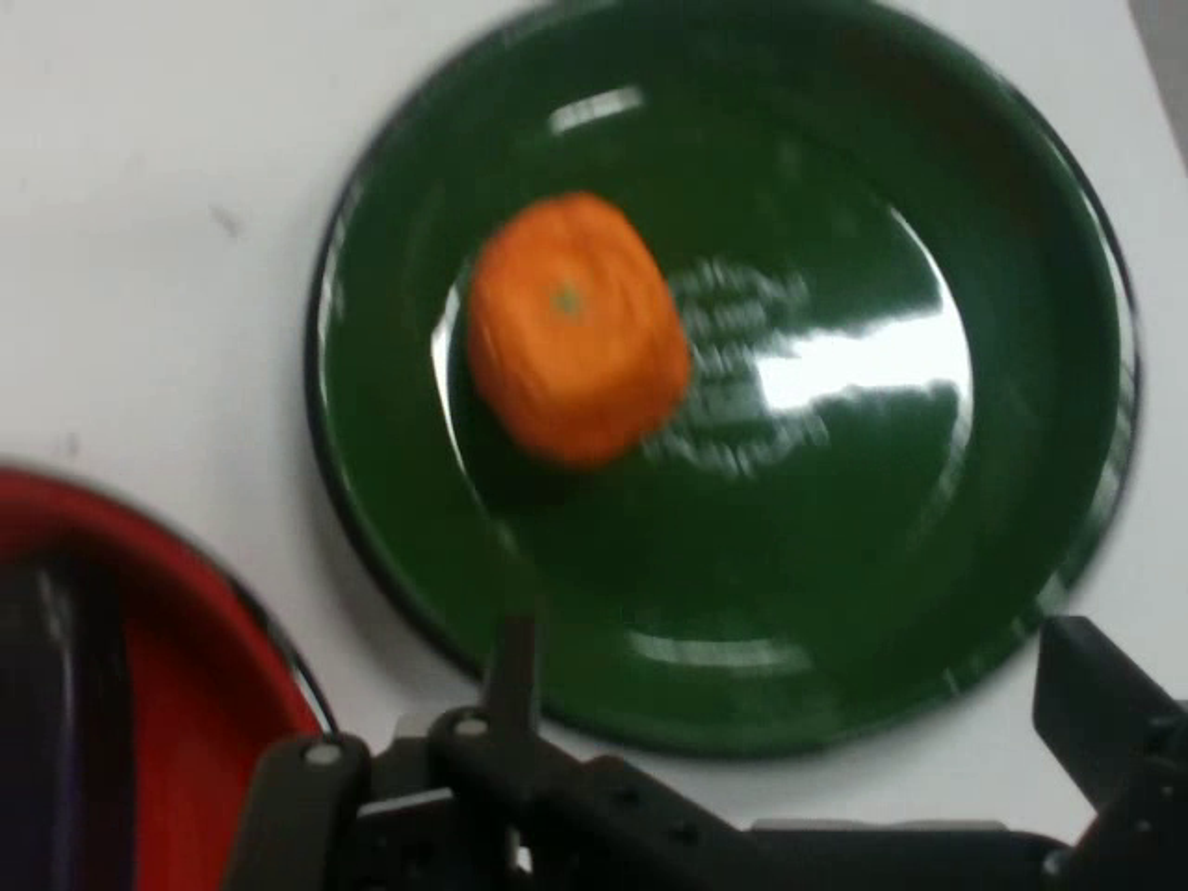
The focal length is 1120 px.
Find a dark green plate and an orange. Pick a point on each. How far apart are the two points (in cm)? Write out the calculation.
Dark green plate: pixel (891, 559), depth ≈ 31.3 cm
Orange: pixel (574, 327), depth ≈ 28.5 cm
Difference across the image ≈ 10.7 cm
Depth difference = 31.3 - 28.5 = 2.8 cm
Straight-line distance = √(difference across the image² + depth difference²) = √(10.7² + 2.8²) = 11.1 cm
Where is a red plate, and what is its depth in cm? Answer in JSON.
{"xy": [167, 630], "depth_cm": 29.3}
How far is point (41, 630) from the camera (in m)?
0.277
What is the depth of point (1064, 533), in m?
0.305
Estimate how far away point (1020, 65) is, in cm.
36.2
